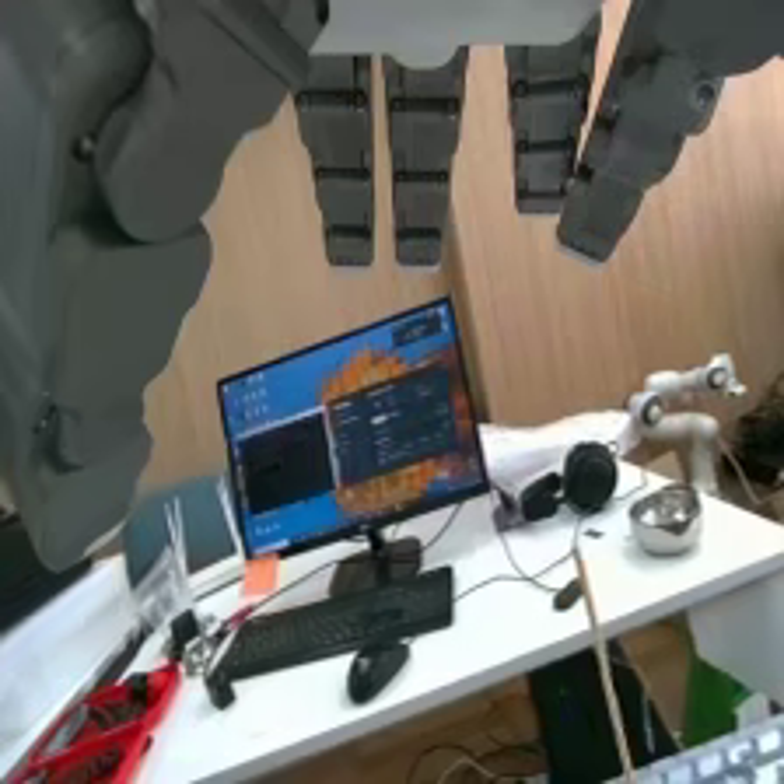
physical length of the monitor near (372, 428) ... 0.534 m.
